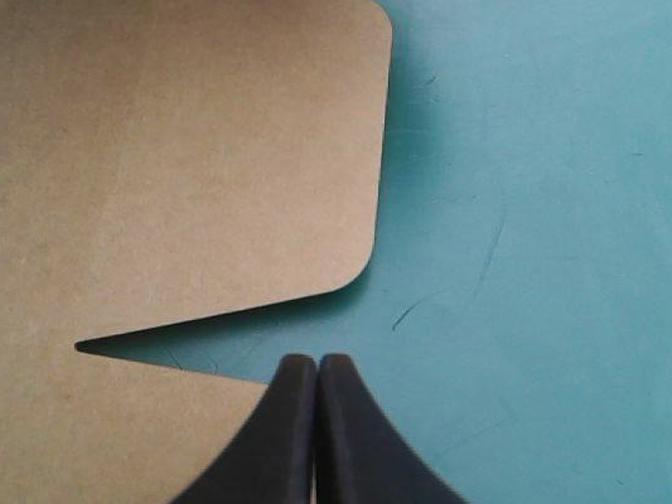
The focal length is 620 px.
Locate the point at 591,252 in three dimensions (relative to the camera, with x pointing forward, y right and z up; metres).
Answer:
(0.239, 0.095, 0.000)

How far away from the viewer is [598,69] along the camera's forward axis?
0.883 feet

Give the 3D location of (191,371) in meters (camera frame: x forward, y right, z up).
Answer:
(0.218, -0.051, -0.042)

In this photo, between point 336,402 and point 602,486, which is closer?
point 336,402

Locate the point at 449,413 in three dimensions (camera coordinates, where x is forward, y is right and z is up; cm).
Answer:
(21.6, 3.8, -5.5)

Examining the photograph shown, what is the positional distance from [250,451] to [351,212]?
0.164m

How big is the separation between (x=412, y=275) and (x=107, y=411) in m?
0.116

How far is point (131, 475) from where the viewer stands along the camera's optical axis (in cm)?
19.6

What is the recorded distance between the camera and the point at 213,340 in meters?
0.223

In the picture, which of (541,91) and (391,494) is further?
(541,91)

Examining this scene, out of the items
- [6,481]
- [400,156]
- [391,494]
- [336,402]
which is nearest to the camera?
[391,494]

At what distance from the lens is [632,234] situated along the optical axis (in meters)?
0.242

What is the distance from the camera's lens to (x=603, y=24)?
27.8cm

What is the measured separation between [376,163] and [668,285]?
0.116 meters

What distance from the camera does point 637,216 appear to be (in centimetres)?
24.5

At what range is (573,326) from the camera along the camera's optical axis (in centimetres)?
22.8

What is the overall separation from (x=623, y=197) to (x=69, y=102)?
8.64 inches

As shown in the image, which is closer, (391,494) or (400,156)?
(391,494)

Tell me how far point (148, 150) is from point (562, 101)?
6.71 inches

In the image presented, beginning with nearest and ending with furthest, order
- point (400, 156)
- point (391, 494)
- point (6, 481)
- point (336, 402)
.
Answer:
point (391, 494)
point (336, 402)
point (6, 481)
point (400, 156)

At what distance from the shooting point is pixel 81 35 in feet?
0.834

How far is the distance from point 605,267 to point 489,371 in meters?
0.060

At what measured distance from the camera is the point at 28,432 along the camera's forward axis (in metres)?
0.198
